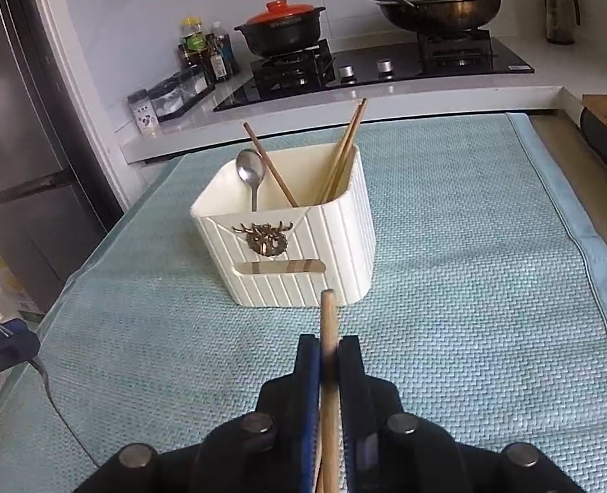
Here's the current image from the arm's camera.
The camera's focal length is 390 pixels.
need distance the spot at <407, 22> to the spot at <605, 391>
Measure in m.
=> About 0.863 meters
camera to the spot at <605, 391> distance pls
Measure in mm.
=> About 238 millimeters
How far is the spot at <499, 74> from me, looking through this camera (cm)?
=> About 68.8 centimeters
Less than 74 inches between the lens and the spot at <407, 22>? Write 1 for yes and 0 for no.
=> 1
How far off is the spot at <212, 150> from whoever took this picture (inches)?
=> About 33.8 inches
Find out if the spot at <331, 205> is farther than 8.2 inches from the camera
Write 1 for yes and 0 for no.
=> 1
